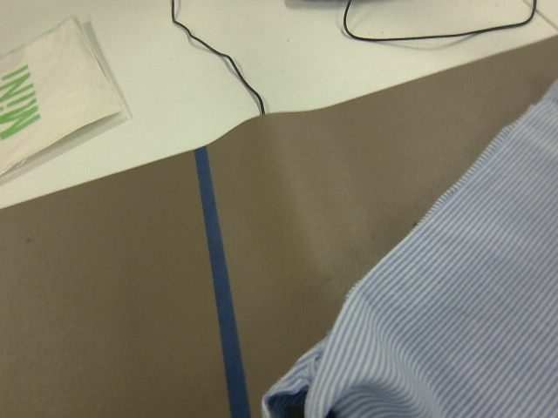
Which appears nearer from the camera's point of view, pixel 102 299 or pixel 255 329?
pixel 255 329

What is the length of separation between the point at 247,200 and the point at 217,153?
52mm

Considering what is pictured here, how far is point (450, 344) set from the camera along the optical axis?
0.194 metres

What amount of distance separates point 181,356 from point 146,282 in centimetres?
5.5

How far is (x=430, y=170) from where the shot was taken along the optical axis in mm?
261

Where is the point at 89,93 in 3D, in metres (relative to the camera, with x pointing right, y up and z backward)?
(-0.258, 0.160, -0.550)

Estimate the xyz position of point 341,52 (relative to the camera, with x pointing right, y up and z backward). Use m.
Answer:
(0.078, 0.199, -0.509)

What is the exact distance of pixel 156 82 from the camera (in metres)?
0.543

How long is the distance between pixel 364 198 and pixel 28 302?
0.227 metres

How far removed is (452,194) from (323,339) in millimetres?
111

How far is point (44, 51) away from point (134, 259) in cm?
53.5

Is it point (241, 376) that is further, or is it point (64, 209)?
point (64, 209)

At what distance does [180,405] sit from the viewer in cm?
21.0

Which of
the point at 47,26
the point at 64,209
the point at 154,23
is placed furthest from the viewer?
the point at 47,26

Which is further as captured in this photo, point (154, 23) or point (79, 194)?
point (154, 23)

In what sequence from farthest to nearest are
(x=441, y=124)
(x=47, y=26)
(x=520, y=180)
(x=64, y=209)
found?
(x=47, y=26) > (x=64, y=209) > (x=441, y=124) > (x=520, y=180)

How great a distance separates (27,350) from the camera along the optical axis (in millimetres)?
243

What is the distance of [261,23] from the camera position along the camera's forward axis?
57.4 cm

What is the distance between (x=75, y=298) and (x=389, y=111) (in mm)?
248

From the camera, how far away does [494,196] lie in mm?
229

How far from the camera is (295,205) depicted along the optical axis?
265mm

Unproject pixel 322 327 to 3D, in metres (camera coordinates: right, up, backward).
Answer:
(0.023, -0.063, -0.218)

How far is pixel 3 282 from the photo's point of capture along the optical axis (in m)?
0.275
